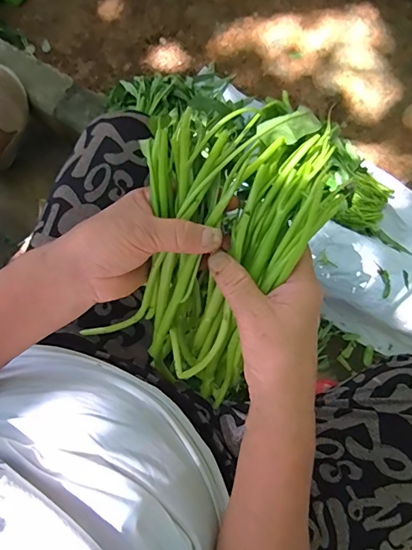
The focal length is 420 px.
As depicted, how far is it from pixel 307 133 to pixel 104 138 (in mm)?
267

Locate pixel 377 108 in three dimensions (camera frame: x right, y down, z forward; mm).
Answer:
(380, -368, 942)

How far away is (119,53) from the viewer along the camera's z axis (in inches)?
39.13

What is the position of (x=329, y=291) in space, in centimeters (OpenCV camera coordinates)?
(22.0, 2.9, 75.8)

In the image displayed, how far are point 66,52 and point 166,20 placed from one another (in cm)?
24.5

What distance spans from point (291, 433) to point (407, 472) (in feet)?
0.640

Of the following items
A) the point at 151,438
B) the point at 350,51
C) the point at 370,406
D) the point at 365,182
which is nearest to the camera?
the point at 151,438

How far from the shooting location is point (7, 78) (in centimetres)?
83.8

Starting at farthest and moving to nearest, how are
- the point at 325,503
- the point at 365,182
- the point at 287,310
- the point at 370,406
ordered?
the point at 365,182, the point at 370,406, the point at 325,503, the point at 287,310

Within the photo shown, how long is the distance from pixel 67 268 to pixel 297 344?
0.546 feet

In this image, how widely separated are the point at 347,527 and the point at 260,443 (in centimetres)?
17.3

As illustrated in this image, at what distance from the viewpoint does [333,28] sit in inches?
38.45

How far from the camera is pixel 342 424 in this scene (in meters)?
0.437

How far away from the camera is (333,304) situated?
33.38 inches

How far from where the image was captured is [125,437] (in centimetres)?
32.6

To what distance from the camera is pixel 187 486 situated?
332 millimetres

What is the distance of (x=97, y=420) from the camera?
0.330 m

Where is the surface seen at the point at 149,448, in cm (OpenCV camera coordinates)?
(-4.4, 13.5, 33.1)

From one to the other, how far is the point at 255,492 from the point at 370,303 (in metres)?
0.522

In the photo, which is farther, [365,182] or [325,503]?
[365,182]

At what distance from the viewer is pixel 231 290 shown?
297 millimetres

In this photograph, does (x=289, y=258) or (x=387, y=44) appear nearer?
(x=289, y=258)

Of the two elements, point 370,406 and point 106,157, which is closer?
point 370,406
